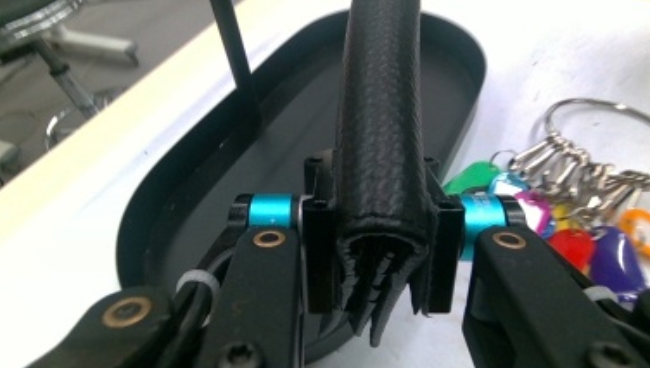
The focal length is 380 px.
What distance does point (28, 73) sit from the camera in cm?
156.4

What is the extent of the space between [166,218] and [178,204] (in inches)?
0.45

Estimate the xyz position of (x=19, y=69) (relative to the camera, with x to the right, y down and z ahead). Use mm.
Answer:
(-1272, -476, 1582)

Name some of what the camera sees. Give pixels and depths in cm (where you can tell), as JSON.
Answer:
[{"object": "tray", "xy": [184, 204], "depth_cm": 24.3}, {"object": "wallet", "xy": [382, 126]}]

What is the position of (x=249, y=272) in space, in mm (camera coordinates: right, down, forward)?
(-13, 15, 66)

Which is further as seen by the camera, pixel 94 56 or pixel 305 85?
pixel 94 56

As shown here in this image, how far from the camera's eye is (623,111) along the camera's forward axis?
25.9 cm

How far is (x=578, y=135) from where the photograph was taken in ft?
0.82

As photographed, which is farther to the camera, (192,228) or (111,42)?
(111,42)

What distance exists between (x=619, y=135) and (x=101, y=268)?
34.4 centimetres

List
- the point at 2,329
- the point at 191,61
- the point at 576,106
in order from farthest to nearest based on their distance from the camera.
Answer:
the point at 191,61 > the point at 576,106 > the point at 2,329

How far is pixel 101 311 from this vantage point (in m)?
0.06

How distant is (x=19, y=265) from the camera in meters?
0.23

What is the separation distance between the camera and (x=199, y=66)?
368 mm

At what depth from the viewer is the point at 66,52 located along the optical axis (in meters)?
1.62

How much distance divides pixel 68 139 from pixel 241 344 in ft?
1.16

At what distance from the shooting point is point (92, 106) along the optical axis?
3.410 feet

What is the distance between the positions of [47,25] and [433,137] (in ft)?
2.84
